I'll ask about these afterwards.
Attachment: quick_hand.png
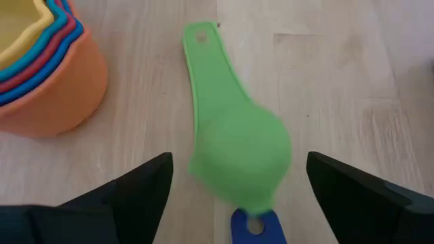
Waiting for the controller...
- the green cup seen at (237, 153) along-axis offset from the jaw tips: 0.6 in.
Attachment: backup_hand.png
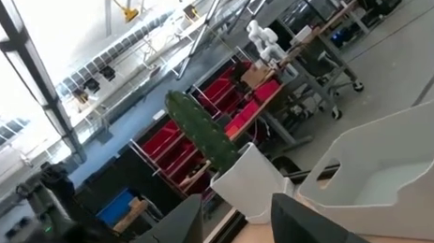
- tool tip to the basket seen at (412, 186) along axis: 5.4 in.
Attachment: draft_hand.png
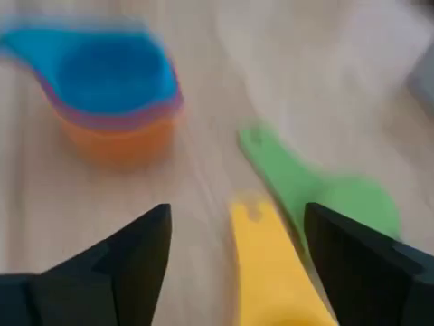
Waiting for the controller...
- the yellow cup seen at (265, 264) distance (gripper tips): 2.4 in.
